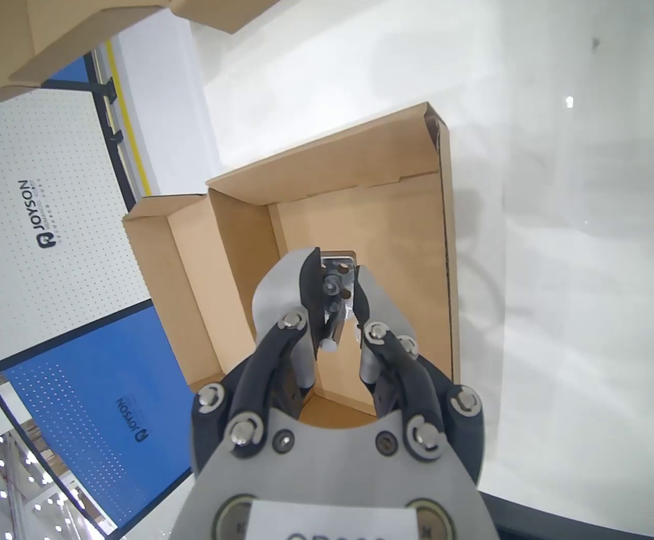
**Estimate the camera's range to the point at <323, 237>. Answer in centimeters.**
25.3

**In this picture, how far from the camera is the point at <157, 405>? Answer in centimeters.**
140.0

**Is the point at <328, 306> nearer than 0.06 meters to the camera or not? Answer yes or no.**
No.

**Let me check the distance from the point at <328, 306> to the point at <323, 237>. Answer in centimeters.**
13.1

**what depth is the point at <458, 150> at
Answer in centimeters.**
17.6

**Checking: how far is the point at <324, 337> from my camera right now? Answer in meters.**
0.127

